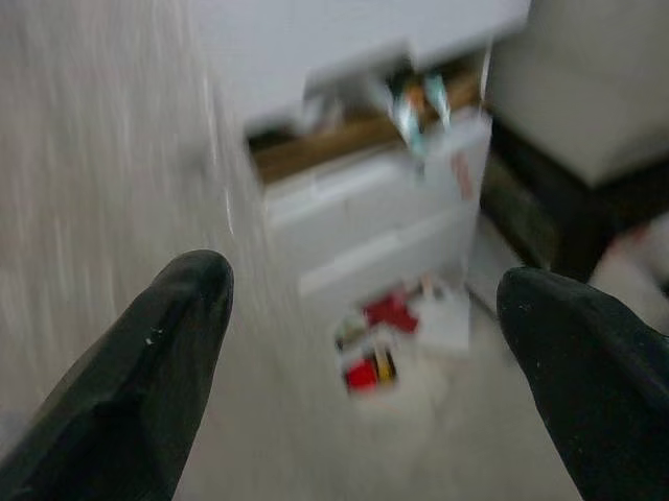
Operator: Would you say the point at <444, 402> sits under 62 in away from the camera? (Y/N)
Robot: Y.
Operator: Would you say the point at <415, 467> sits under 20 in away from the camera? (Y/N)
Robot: N.
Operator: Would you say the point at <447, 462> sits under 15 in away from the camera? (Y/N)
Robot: N.
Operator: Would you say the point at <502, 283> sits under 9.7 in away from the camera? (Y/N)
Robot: Y.
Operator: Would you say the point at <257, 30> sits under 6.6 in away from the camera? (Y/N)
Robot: N.
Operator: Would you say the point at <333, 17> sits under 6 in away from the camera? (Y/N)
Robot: N.
